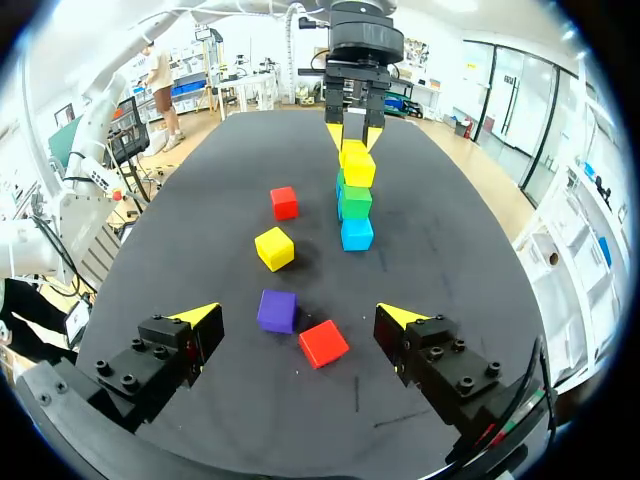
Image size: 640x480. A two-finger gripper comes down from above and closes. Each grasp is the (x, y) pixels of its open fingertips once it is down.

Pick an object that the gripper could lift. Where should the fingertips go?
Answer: [[254, 271], [296, 240]]

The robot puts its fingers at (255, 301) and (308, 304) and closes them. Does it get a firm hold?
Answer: Yes

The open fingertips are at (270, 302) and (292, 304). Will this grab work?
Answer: No

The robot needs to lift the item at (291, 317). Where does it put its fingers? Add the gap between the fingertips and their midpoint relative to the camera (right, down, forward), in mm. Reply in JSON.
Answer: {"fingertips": [[252, 312], [307, 320]], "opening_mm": 52, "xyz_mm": [-25, 79, 187]}

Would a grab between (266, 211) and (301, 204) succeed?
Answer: Yes

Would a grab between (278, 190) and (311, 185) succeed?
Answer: No

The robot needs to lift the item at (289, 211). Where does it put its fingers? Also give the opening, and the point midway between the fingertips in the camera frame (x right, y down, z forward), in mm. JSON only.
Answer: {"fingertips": [[265, 211], [302, 204]], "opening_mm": 53, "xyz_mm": [-30, -34, 289]}

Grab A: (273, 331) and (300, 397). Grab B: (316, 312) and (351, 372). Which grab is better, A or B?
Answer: B

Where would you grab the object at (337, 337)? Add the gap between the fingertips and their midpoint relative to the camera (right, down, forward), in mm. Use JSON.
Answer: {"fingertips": [[294, 362], [347, 334]], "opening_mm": 54, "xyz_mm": [14, 103, 167]}

